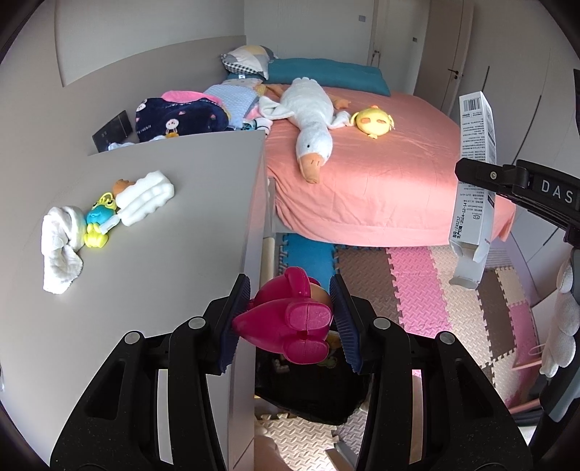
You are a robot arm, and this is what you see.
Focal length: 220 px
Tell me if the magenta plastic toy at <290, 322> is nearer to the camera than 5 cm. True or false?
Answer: False.
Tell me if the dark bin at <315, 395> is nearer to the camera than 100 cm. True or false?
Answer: True.
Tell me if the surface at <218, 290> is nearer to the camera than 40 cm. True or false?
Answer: True.
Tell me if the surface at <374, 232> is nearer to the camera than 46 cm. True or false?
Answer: False.
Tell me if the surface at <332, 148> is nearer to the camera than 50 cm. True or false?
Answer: False.
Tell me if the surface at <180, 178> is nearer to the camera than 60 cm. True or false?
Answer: True.
